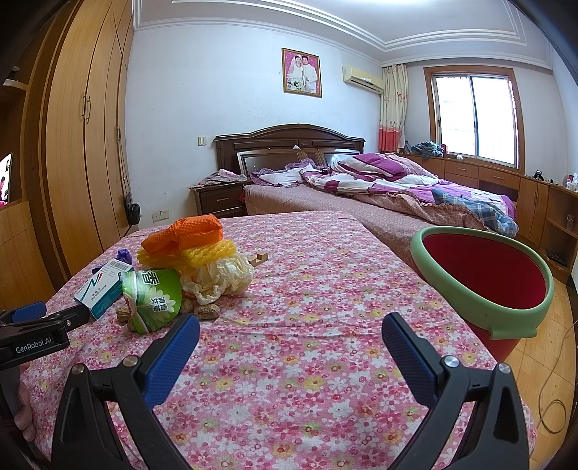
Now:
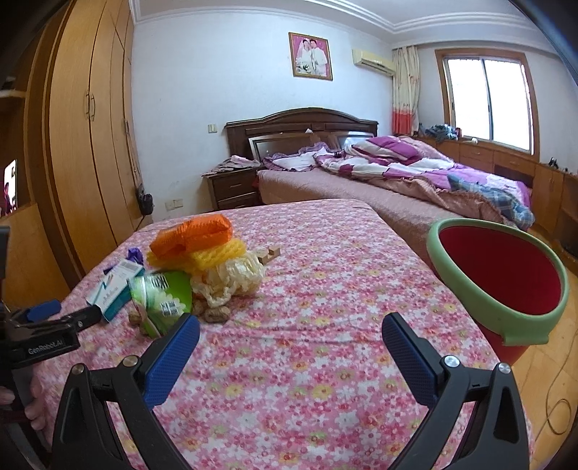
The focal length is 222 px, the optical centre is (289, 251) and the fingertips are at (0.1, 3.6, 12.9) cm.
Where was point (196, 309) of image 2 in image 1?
[186, 306]
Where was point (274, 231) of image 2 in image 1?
[261, 239]
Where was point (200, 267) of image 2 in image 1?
[191, 264]
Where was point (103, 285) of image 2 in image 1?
[92, 282]
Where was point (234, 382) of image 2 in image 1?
[224, 376]
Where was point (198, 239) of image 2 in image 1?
[191, 237]
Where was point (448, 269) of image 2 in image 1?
[433, 270]
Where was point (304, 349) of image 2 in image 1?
[294, 343]
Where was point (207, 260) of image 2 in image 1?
[199, 257]
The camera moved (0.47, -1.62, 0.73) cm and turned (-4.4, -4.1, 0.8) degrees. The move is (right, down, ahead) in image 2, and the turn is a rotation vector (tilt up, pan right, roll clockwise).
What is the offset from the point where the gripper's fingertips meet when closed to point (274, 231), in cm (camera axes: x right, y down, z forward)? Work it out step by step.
Same point in image 1: (261, 239)
Lens distortion: small
With the camera's turn undone = (261, 239) rotated by (4.4, 4.1, -0.8) degrees = (277, 222)
Shift in y = 222 - 231 = -9 px, too small to triangulate
Depth ≈ 36.9 cm
Right of the camera ≈ -2.6 cm
Down from the camera ≈ -3.2 cm
From the fingertips = (right, down, depth) - fingertips = (-2.6, -3.2, 36.9) - (0.1, 3.6, 12.9) = (-2.7, -6.8, 24.0) cm
Is that point where the fingertips would close? no
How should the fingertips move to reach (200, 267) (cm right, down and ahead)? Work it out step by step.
Same point in image 1: (191, 264)
Lens distortion: small
With the camera's turn undone = (191, 264) rotated by (4.4, 4.1, -0.8) degrees = (210, 248)
Shift in y = 248 - 267 = -19 px
Pixels from centre = 248 - 251 = -3 px
Depth = (focal length * move down - pixels from centre * move ahead) / shift = (222 * (-1.62) - (-3) * 0.73) / (-19) = (-359.64 - (-2.19)) / (-19) = -357.45 / (-19) = 18.8 cm
Right of the camera ≈ -8.0 cm
Down from the camera ≈ 1.5 cm
From the fingertips = (right, down, depth) - fingertips = (-8.0, 1.5, 18.8) - (0.1, 3.6, 12.9) = (-8.1, -2.1, 5.9) cm
Is that point where the fingertips would close? no
